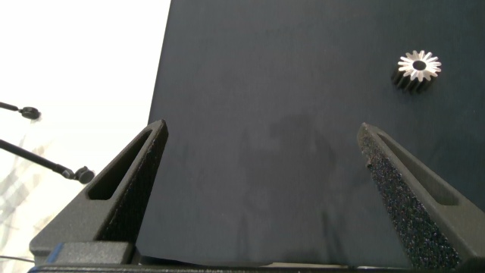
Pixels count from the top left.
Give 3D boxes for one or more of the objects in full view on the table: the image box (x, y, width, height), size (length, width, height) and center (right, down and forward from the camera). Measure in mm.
- silver metal gear: [392, 50, 49, 42]; [49, 48, 32]; [240, -87, 339] mm

